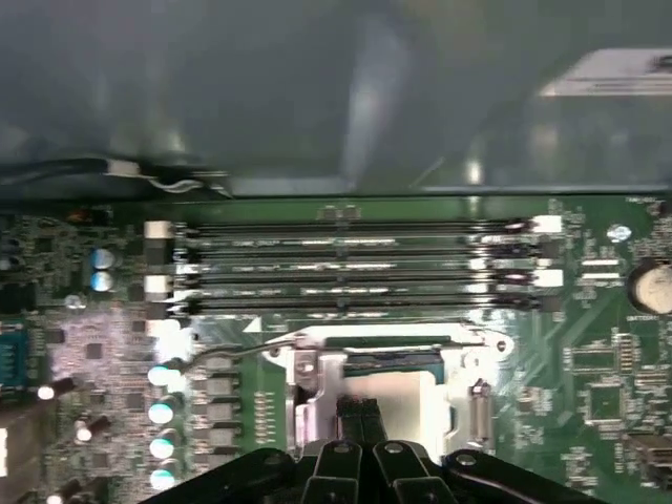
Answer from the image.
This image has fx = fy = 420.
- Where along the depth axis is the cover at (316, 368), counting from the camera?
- 0.168 meters
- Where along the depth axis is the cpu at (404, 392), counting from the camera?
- 0.167 meters
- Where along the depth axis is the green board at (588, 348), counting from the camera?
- 0.175 meters
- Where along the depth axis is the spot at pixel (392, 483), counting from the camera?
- 0.092 meters
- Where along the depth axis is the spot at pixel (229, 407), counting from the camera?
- 0.165 meters
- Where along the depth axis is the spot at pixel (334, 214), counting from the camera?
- 0.172 meters
